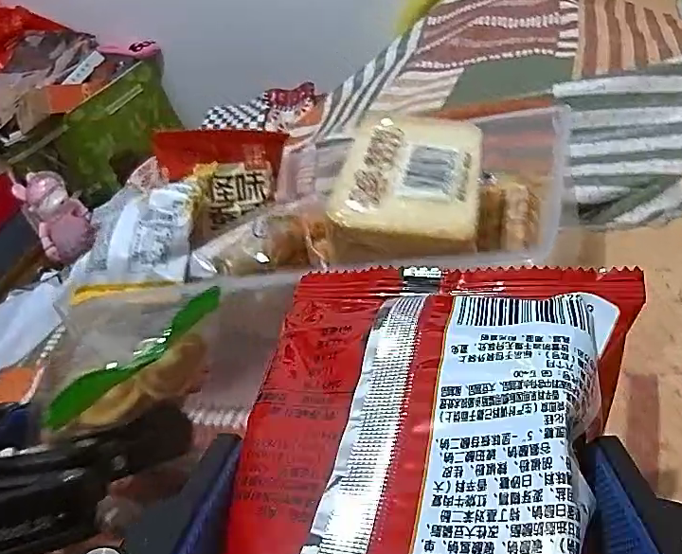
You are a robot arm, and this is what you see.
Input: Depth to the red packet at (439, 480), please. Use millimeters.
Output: approx. 89 millimeters
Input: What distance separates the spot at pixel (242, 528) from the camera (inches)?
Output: approx. 4 inches
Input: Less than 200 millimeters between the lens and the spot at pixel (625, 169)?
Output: no
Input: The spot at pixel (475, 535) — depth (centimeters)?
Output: approx. 8 centimeters
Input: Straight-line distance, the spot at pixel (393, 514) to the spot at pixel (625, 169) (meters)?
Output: approx. 0.33 meters
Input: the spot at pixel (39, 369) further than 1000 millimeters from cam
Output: no
